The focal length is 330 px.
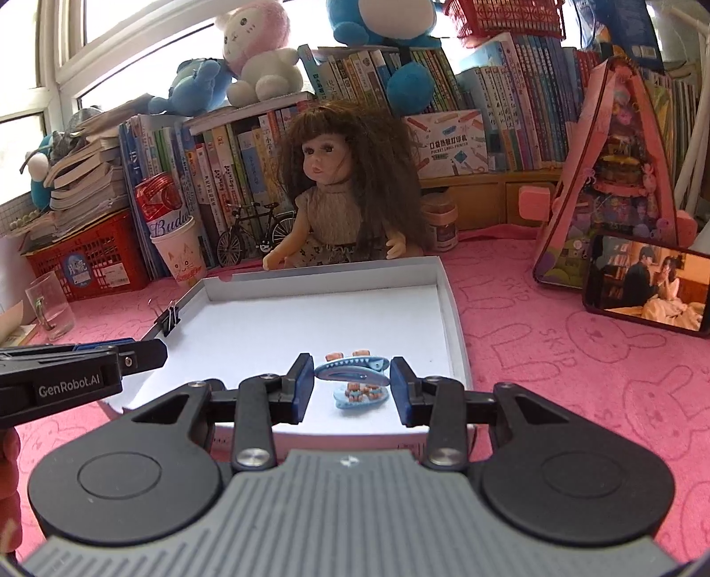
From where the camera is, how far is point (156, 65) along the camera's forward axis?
562 millimetres

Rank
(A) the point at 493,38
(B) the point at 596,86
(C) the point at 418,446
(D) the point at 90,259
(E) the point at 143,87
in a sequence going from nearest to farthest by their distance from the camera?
(C) the point at 418,446 < (B) the point at 596,86 < (A) the point at 493,38 < (D) the point at 90,259 < (E) the point at 143,87

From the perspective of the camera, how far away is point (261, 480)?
49mm

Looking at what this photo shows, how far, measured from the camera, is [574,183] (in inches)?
10.06

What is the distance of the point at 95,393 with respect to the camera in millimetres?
106

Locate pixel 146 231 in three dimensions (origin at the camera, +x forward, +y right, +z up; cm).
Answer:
(51.0, -36.7, 9.2)

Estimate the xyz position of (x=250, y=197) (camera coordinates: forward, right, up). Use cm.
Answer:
(52.5, -16.8, 14.2)

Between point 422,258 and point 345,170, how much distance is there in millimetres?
139

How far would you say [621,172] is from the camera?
0.23 meters

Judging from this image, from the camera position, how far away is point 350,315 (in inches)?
13.31

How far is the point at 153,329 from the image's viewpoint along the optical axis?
0.31 m

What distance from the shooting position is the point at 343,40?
417mm

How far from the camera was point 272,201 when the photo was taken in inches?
20.58

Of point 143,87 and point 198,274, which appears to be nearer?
point 198,274

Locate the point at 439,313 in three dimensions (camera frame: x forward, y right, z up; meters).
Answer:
(0.315, 0.087, -0.030)

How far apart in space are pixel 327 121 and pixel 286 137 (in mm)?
78

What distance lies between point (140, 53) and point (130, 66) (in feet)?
0.18

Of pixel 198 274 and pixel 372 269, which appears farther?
pixel 198 274

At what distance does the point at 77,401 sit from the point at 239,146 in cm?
48.4

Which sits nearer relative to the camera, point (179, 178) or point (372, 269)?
point (372, 269)

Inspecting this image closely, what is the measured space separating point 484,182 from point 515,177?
0.173 ft

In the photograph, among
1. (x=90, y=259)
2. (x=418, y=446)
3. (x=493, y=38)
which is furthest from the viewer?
(x=90, y=259)

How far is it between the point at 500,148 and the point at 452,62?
0.629ft
